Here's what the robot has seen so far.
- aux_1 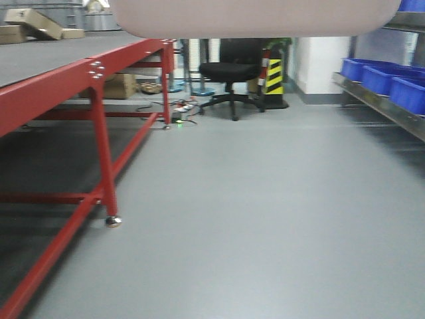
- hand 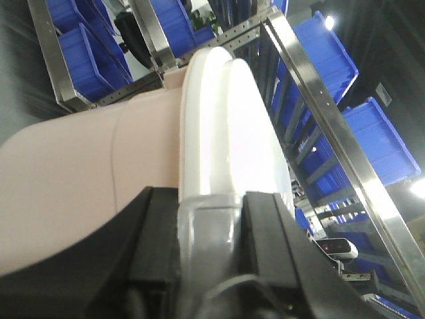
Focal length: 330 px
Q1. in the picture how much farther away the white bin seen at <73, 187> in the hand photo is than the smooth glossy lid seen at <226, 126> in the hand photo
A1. 0.04 m

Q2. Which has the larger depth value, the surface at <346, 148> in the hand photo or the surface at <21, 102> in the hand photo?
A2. the surface at <21, 102> in the hand photo

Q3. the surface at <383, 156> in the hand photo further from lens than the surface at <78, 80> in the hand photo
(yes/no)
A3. no

